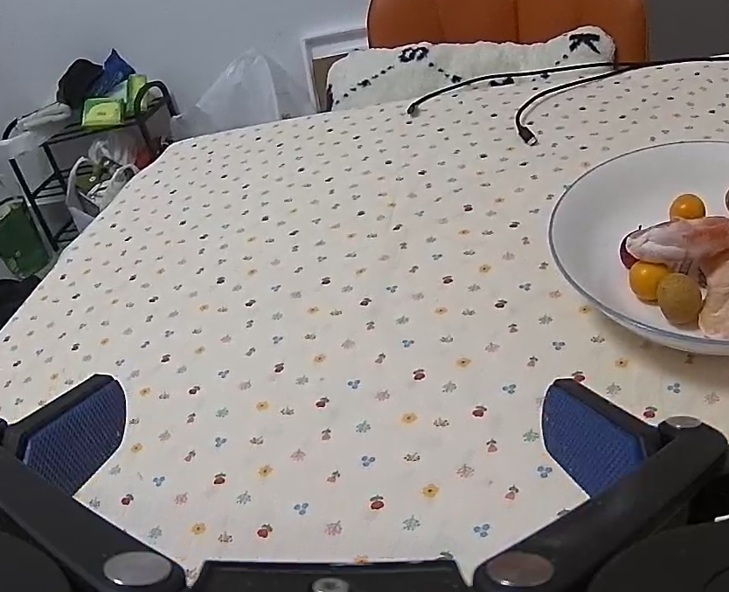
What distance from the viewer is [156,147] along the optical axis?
2030mm

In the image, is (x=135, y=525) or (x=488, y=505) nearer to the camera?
(x=488, y=505)

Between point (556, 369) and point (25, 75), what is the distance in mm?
2382

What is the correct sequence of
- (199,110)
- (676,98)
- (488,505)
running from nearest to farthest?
(488,505) → (676,98) → (199,110)

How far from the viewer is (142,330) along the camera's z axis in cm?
46.6

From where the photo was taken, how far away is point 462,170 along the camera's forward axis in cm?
54.5

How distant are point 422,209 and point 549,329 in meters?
0.18

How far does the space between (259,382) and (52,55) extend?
215.4 cm

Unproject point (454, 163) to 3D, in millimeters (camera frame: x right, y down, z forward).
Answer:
(79, -115, 560)

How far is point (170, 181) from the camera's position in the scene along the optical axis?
0.68 m

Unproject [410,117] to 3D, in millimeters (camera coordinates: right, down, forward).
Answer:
(49, -186, 667)

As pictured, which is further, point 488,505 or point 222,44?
point 222,44

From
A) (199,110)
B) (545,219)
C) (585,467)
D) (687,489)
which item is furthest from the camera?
(199,110)

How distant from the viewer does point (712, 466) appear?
0.08 meters

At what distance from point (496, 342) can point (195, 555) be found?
20.3 cm

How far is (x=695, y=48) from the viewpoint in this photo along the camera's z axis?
1676mm

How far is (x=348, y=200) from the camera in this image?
550mm

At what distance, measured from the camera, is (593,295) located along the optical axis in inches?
14.01

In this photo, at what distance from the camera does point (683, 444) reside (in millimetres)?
85

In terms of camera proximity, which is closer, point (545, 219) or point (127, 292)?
point (545, 219)

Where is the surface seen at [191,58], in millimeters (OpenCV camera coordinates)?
(-562, -770, 1976)

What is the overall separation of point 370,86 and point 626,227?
67.0 centimetres

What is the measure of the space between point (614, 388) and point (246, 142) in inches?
20.76
